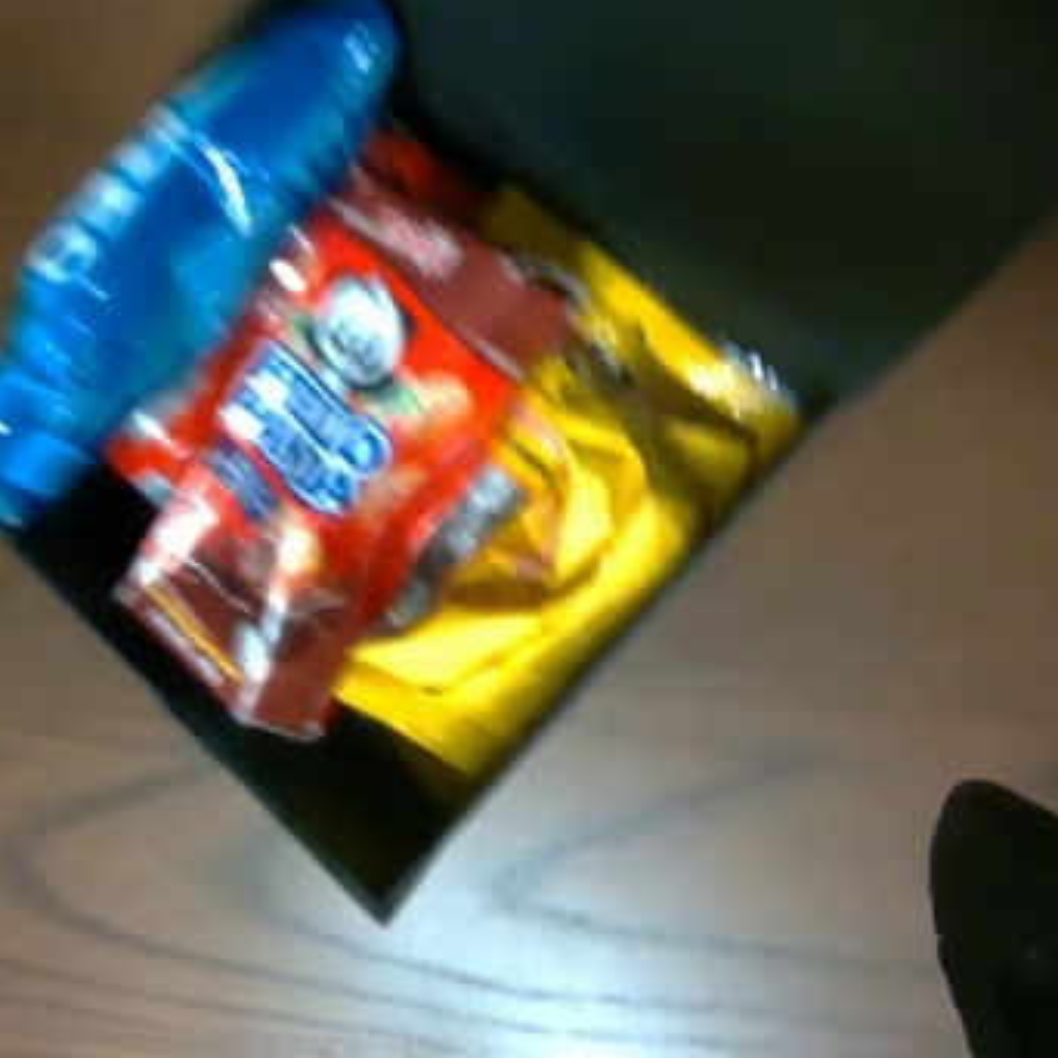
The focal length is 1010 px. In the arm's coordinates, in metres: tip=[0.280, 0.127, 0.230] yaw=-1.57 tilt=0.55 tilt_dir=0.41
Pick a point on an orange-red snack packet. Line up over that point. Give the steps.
Orange-red snack packet: pixel (323, 474)
Where the gripper would land: (596, 673)
Offset right in the picture ≈ -0.068 m
Offset up in the picture ≈ 0.052 m
Picture right, in the arm's axes = (cos(yaw), sin(yaw)) = (cos(-1.57), sin(-1.57)) = (0.001, -1.000)
Picture up, in the arm's axes = (-sin(yaw), cos(yaw)) = (1.000, 0.001)
Move = offset right × picture right + offset up × picture up = -0.068 × (0.001, -1.000) + 0.052 × (1.000, 0.001) = (0.052, 0.068) m
New position = tip + move = (0.280, 0.127) + (0.052, 0.068) = (0.332, 0.195) m
Distance to move = √(0.052² + 0.068²) = 0.086 m
Lined up before the move (within 0.02 m)? 0.086 ≥ 0.02, so no
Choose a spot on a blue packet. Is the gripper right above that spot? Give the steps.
Blue packet: pixel (165, 236)
Where the gripper would land: (596, 673)
Offset right in the picture ≈ -0.110 m
Offset up in the picture ≈ 0.115 m
Picture right, in the arm's axes = (cos(yaw), sin(yaw)) = (cos(-1.57), sin(-1.57)) = (0.001, -1.000)
Picture up, in the arm's axes = (-sin(yaw), cos(yaw)) = (1.000, 0.001)
Move = offset right × picture right + offset up × picture up = -0.110 × (0.001, -1.000) + 0.115 × (1.000, 0.001) = (0.115, 0.110) m
New position = tip + move = (0.280, 0.127) + (0.115, 0.110) = (0.395, 0.237) m
Distance to move = √(0.115² + 0.110²) = 0.159 m
Lined up (within 0.02 m)? 0.159 ≥ 0.02, so no
